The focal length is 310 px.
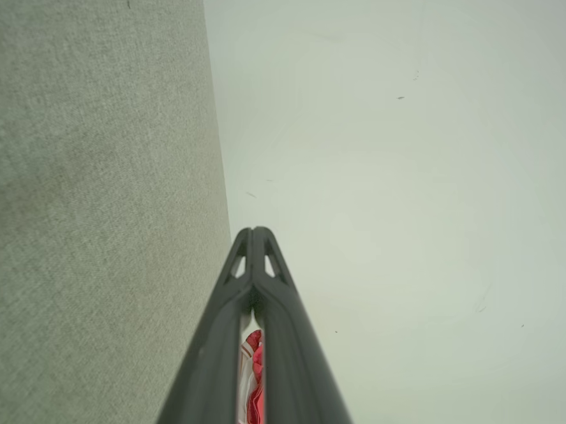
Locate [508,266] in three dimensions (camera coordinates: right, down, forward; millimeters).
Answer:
(344, 83, 493)

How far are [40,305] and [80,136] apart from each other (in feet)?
0.256

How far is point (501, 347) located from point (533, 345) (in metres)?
0.052

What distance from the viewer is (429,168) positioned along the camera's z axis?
0.433 meters

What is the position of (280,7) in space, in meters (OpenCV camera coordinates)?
(-0.004, -0.261, 0.402)

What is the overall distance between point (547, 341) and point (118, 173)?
0.703 m

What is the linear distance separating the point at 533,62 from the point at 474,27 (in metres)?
0.088

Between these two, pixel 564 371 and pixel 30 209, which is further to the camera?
pixel 564 371

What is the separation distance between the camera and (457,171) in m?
0.436

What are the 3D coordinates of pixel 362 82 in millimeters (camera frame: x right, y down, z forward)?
(101, -168, 419)

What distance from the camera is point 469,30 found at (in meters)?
0.394

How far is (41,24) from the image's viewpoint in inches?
4.15

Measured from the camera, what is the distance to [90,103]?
140mm

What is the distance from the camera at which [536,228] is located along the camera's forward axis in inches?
18.51

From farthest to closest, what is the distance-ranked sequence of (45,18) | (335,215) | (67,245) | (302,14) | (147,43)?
(335,215)
(302,14)
(147,43)
(67,245)
(45,18)

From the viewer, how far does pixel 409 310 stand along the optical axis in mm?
526

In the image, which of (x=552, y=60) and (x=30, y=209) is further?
(x=552, y=60)

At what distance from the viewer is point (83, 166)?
13.8 centimetres

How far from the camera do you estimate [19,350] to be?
4.16 inches

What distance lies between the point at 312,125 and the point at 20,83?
379 mm

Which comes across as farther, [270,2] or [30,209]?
[270,2]

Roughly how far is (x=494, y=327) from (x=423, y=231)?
0.234 m

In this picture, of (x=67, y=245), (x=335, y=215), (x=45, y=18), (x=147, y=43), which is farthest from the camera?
(x=335, y=215)
